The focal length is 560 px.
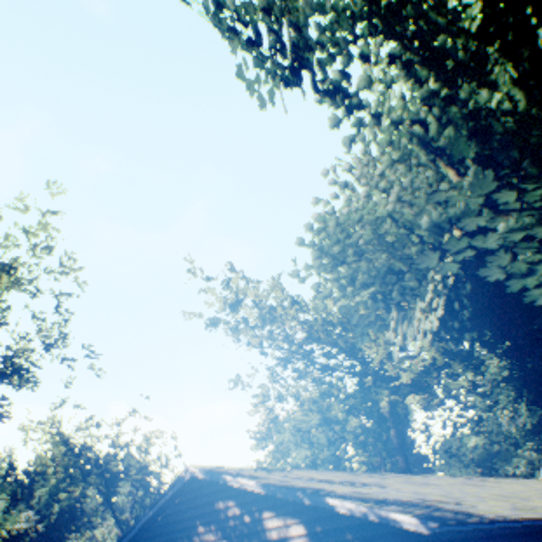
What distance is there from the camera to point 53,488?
219 feet

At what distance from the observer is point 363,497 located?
10346mm

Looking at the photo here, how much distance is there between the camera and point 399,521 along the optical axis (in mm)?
8673

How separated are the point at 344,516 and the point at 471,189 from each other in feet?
27.8

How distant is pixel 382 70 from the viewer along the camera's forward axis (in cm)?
1327

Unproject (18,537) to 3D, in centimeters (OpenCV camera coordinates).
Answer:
(-2937, 3101, 5886)

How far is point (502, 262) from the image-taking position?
11.9 m

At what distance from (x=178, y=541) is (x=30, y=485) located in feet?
219

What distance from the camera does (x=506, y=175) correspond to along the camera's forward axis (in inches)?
627

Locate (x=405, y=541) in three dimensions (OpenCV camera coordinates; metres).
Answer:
(2.38, 4.83, 9.43)

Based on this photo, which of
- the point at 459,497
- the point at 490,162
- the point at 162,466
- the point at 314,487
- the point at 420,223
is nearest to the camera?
the point at 314,487

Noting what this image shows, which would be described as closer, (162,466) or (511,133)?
(511,133)

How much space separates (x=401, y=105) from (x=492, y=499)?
9.22m

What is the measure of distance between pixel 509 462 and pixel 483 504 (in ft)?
237

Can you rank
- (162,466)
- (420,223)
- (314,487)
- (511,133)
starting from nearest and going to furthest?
(314,487) → (511,133) → (420,223) → (162,466)

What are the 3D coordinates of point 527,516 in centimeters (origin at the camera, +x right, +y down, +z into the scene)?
(478, 465, 1017)

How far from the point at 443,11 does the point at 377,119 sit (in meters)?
2.42

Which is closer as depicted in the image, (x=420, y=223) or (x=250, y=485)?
(x=250, y=485)

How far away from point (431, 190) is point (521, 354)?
948 cm

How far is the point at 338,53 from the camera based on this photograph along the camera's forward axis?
10.3 m

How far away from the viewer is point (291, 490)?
10.4 metres

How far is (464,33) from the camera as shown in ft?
36.2

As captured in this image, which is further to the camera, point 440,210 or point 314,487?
point 440,210
